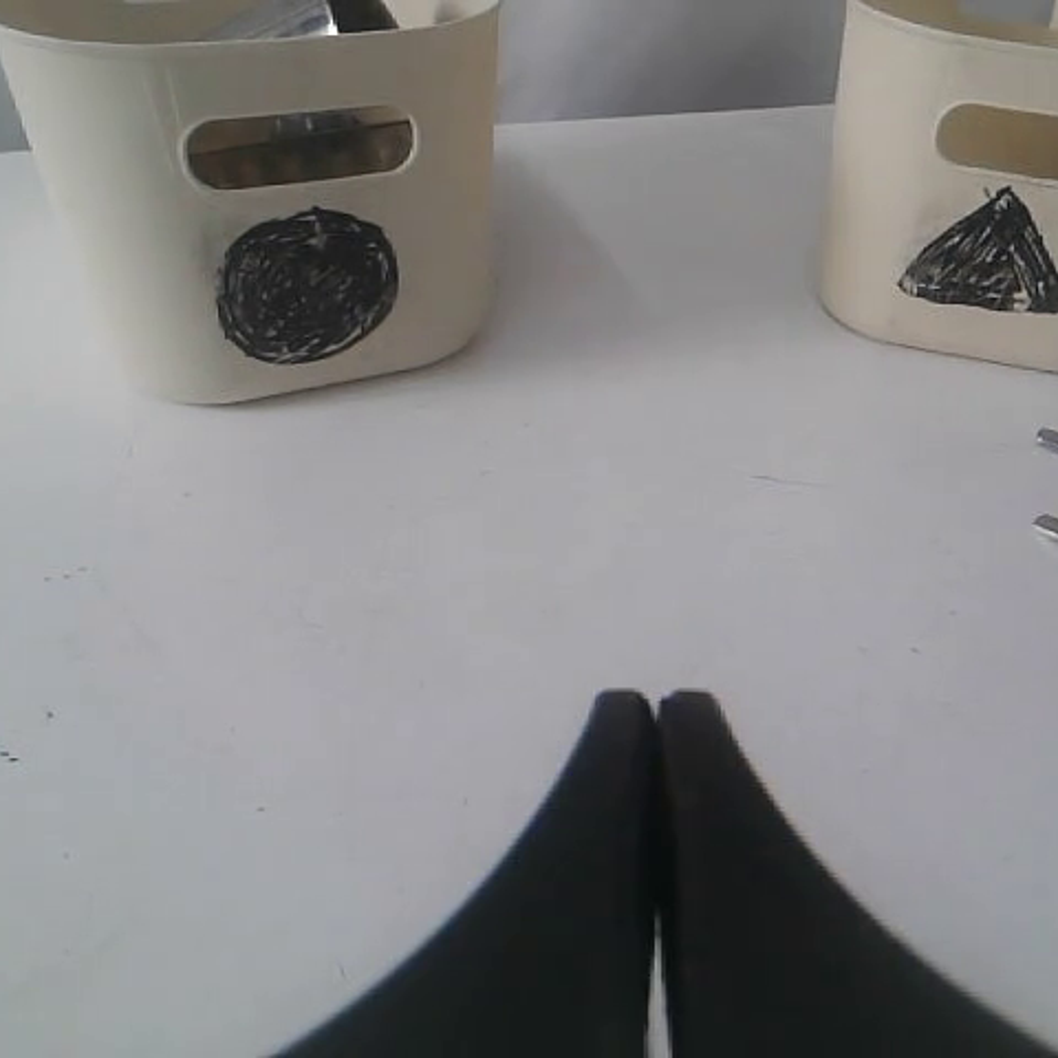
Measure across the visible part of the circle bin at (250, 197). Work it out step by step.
Physical size ≈ 14.9 cm
Opposite edges: (58, 202), (490, 202)
Apparent size = 490 - 58 = 432 px
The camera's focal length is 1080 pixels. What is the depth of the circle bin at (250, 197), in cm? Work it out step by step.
Depth = focal length × physical size / apparent size = 1080 × 14.9 / 432 = 37.2 cm
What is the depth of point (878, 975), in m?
0.067
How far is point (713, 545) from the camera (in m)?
0.381
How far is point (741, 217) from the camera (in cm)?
62.0
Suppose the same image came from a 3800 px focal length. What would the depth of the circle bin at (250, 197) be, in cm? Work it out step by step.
Depth = focal length × physical size / apparent size = 3800 × 14.9 / 432 = 131.1 cm
